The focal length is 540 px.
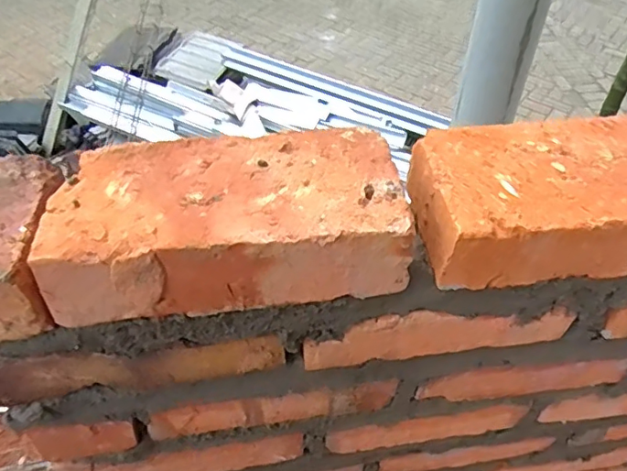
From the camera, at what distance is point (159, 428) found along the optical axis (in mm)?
331

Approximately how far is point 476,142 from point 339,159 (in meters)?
0.075

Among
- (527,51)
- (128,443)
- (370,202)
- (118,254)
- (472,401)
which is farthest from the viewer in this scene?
(527,51)

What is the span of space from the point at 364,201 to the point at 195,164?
0.273ft

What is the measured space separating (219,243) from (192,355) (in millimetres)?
82

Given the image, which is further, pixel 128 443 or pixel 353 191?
pixel 128 443

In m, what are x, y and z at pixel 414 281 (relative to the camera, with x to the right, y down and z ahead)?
(0.051, 0.023, 0.271)

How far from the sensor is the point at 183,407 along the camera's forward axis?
31.8 centimetres

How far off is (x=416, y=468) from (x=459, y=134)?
0.294 m

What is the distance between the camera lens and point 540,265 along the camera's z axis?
261mm

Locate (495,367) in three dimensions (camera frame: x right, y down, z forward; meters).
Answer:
(0.116, 0.084, 0.339)

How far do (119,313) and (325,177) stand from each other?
11.1 centimetres

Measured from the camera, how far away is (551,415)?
408 mm

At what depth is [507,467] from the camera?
48.0 centimetres

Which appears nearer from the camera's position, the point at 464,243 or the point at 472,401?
the point at 464,243

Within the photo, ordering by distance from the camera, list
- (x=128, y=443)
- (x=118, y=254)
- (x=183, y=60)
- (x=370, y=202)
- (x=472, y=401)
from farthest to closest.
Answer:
(x=183, y=60) → (x=472, y=401) → (x=128, y=443) → (x=370, y=202) → (x=118, y=254)

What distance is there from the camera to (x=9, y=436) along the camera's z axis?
78.30 inches

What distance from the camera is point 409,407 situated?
14.32 inches

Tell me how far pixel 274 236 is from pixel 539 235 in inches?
4.73

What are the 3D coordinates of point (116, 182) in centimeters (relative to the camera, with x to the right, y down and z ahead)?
(-8.9, -2.4, 25.5)

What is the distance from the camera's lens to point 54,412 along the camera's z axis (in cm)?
29.9

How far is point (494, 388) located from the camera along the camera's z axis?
0.358m

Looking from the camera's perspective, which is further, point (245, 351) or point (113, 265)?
point (245, 351)
